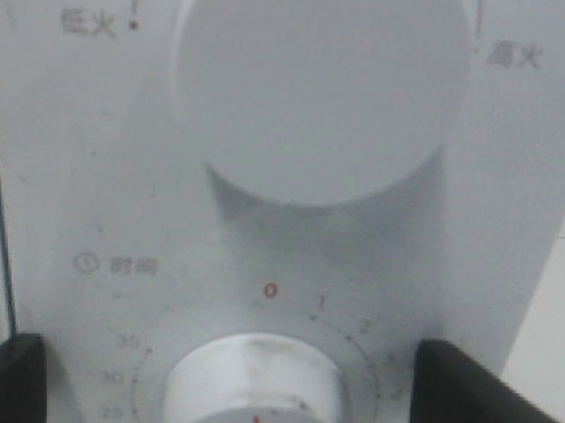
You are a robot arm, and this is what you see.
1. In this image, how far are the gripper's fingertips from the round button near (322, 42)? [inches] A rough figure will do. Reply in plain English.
The gap is 3 inches.
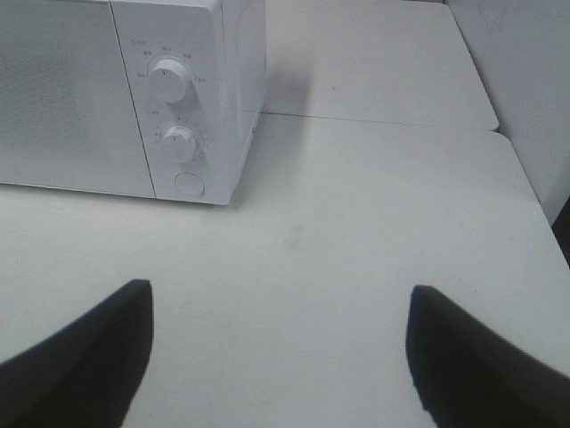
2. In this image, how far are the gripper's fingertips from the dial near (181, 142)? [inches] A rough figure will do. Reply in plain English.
The gap is 15 inches.
